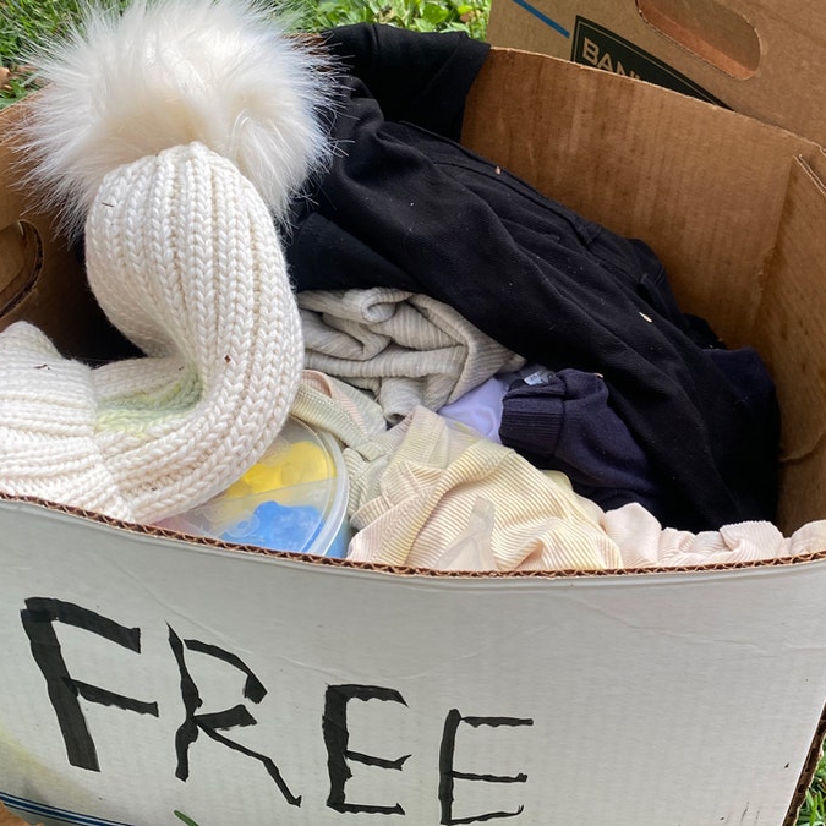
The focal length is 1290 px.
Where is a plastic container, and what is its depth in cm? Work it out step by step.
Pixel: (282, 498)
Opposite edges: (163, 526), (344, 475)
Size in pixels = √((344 - 163)² + (526 - 475)²) = 188 px
True size ≈ 8.0 cm
Distance = focal length · true size / size in pixels = 1290 · 8.0 / 188 = 54.9 cm
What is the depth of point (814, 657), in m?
0.430
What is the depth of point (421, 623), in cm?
41.6
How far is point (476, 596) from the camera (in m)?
0.406
